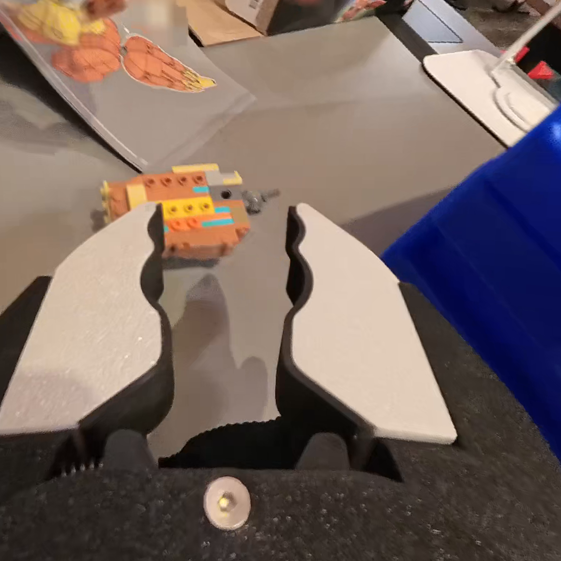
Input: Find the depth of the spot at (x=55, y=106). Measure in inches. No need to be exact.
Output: 8
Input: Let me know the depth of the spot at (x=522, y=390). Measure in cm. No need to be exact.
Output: 18
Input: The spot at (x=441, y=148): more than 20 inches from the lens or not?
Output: no
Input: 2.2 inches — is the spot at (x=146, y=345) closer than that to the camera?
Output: no
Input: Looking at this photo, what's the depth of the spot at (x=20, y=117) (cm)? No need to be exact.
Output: 20
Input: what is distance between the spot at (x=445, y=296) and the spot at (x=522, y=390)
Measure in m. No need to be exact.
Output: 0.05
